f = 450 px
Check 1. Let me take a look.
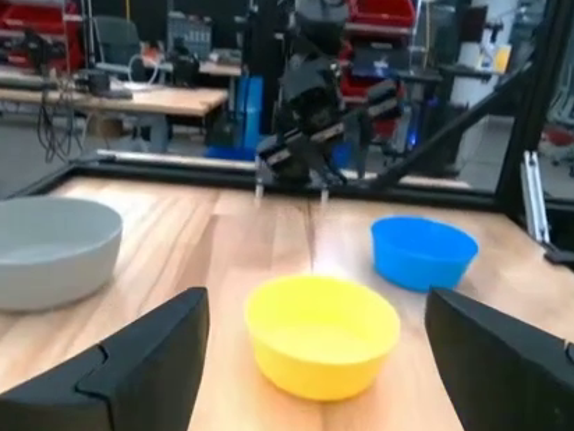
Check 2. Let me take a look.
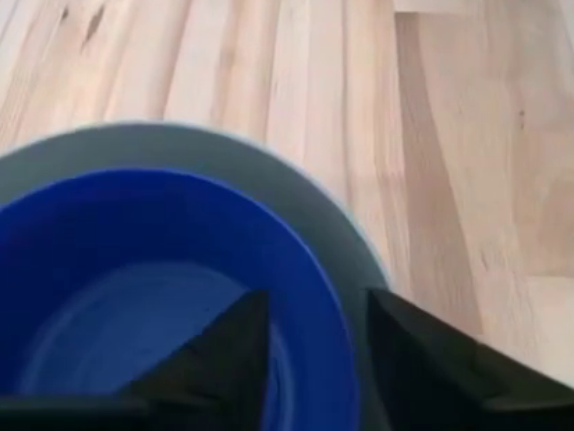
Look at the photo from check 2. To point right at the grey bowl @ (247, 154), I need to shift two centimetres to the left and three centimetres up.
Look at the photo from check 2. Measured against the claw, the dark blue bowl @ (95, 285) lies left.
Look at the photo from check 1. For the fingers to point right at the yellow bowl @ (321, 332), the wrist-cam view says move down.
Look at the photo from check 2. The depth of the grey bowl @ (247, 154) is sixteen centimetres.
